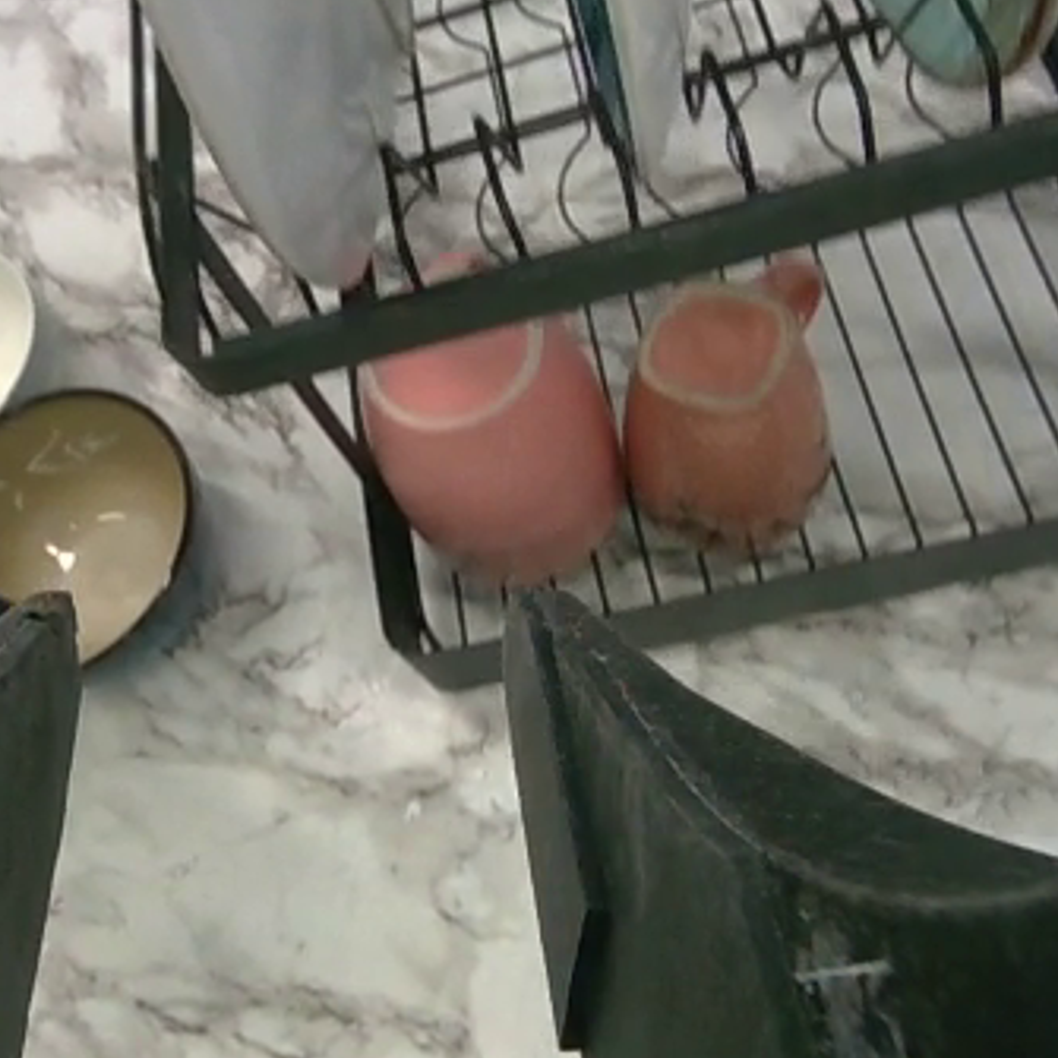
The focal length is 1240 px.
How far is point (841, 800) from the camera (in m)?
0.084
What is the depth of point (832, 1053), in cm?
5.6
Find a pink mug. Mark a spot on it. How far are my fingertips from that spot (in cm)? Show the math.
Where the fingertips would meet: pixel (299, 626), depth ≈ 14.9 cm
Pink mug: pixel (727, 421), depth ≈ 36.4 cm
Forward = object depth − fingertip depth = 36.4 − 14.9 = 21.5 cm
Right of the fingertips ≈ 11.7 cm
Down from the fingertips ≈ -3.2 cm
Total distance = √(forward² + right² + down²) = √(21.5² + 11.7² + (-3.2)²) = 24.7 cm
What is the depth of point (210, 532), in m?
0.532
